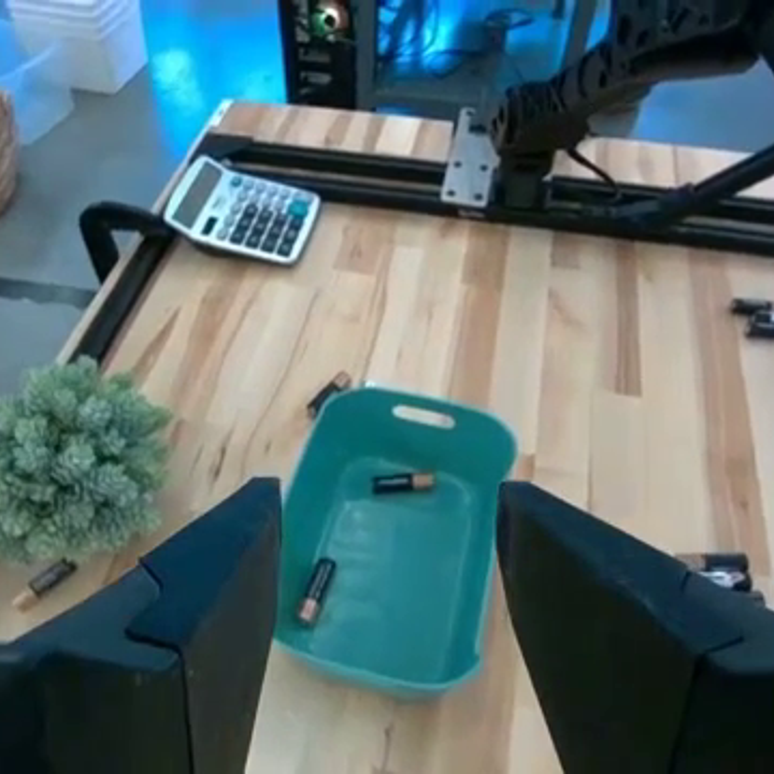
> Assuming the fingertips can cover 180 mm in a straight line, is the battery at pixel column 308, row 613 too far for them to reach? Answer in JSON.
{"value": true}
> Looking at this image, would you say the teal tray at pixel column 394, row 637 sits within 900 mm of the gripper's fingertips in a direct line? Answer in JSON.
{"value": true}
